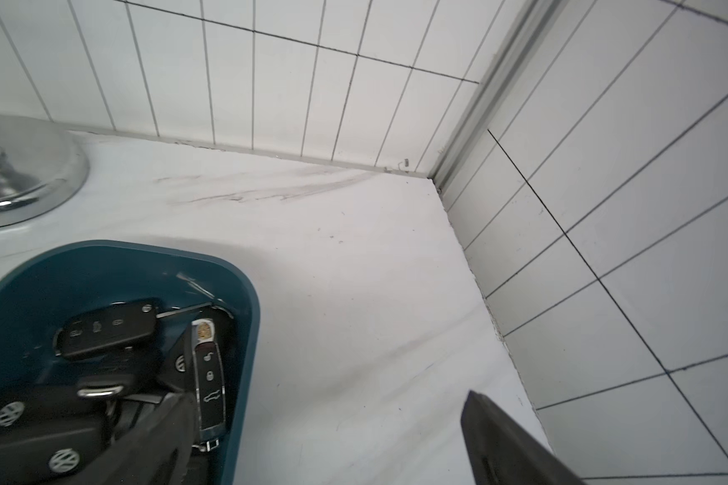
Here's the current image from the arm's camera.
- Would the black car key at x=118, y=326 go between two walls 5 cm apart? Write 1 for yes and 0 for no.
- 1
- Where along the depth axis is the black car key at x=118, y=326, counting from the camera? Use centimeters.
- 22.0 cm
